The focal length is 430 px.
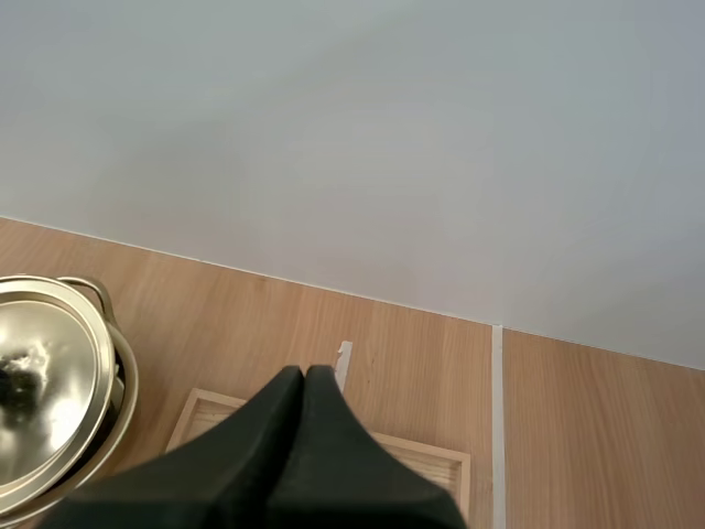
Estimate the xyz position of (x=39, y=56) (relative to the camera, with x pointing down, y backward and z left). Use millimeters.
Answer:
(-154, -308, 230)

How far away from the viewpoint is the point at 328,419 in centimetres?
8.5

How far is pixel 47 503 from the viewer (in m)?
0.29

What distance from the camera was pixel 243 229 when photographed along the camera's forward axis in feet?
1.43

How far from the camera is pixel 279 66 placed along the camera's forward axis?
0.920 feet

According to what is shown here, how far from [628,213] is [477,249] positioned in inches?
4.79

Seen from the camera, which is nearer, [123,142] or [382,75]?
[382,75]

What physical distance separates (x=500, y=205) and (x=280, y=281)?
10.34 inches

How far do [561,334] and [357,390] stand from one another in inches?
9.48

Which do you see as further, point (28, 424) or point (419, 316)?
point (419, 316)

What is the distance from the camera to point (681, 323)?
0.43 meters

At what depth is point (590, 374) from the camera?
1.532 ft

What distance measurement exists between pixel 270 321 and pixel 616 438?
377 mm

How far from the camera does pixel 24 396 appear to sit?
1.027 ft

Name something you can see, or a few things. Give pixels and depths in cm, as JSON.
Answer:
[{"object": "pot", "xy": [122, 410], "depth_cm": 32.8}, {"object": "lid", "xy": [55, 374], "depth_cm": 32.2}]

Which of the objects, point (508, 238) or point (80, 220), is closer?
point (508, 238)

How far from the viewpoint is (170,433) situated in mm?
390

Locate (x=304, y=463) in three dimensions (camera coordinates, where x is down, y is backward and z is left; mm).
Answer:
(30, -65, 8)
